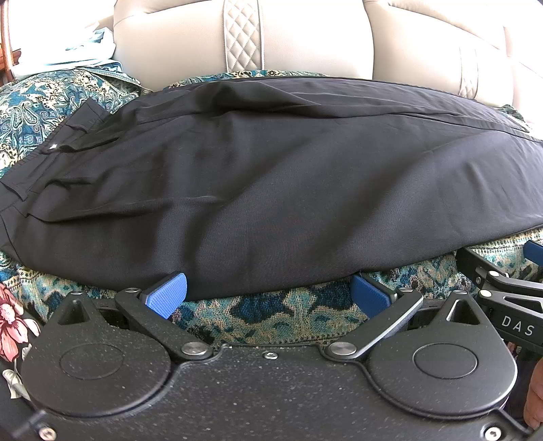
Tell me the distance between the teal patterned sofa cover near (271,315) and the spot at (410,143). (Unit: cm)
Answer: about 21.0 cm
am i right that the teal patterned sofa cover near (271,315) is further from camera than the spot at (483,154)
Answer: no
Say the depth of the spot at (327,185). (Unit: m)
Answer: about 0.185 m
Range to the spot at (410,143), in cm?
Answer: about 22.3 cm
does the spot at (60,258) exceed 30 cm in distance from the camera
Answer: no
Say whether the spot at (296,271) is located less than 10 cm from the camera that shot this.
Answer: no
